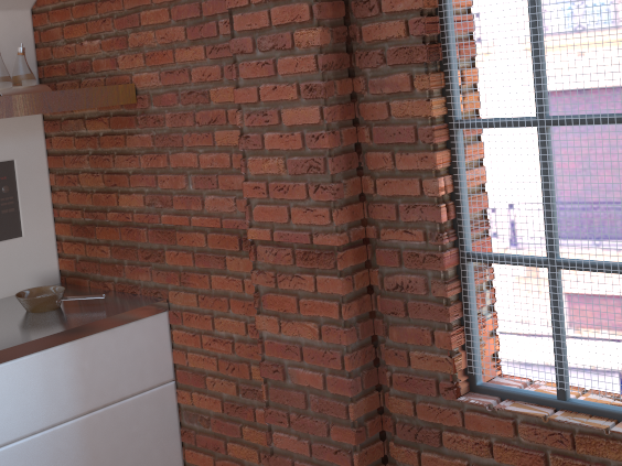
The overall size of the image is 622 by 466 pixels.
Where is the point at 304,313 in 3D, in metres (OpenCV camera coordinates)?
(-0.02, 0.25, 3.12)

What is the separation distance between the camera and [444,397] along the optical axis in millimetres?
2997

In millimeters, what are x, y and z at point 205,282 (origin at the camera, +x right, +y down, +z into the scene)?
(-391, 182, 3609)

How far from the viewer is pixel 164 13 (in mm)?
3487

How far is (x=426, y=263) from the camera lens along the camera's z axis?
9.67ft

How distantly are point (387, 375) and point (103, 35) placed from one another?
5.72ft

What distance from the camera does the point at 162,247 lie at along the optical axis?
3.76 m

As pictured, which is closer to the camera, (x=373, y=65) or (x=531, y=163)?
(x=373, y=65)

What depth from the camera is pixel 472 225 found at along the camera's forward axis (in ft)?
9.90

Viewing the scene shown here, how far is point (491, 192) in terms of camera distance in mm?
6463

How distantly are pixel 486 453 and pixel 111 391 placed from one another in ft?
4.59

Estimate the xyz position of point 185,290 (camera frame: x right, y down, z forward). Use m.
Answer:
(-0.48, 0.22, 3.71)

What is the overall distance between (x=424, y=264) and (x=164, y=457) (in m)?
1.46

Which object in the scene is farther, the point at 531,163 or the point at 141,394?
the point at 531,163

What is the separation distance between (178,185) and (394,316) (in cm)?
102

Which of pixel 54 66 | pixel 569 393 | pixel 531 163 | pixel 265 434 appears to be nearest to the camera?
pixel 569 393

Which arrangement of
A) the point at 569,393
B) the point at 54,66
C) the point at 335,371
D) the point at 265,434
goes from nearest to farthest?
the point at 569,393 → the point at 335,371 → the point at 265,434 → the point at 54,66

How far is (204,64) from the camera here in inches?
135

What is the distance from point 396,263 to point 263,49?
79cm

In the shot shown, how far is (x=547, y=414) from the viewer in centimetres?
282

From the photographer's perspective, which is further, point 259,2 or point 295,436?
point 295,436

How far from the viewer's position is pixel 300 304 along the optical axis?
3125 millimetres

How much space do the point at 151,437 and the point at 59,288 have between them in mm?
683
